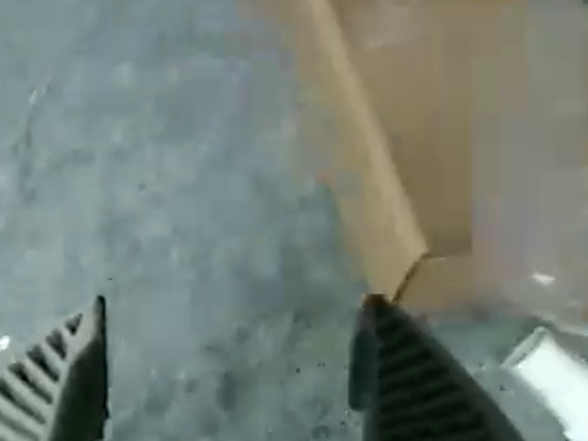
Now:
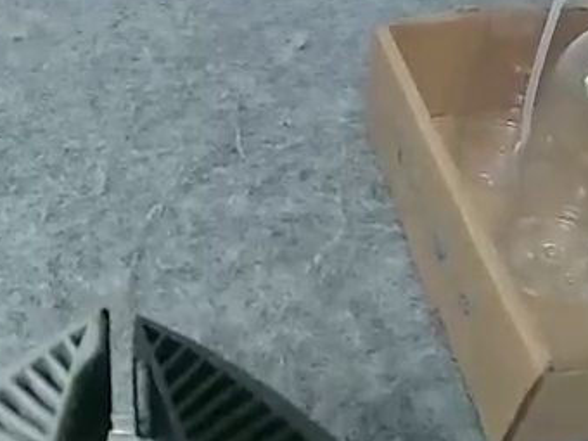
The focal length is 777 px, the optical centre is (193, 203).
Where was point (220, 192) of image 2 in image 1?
[103, 65]
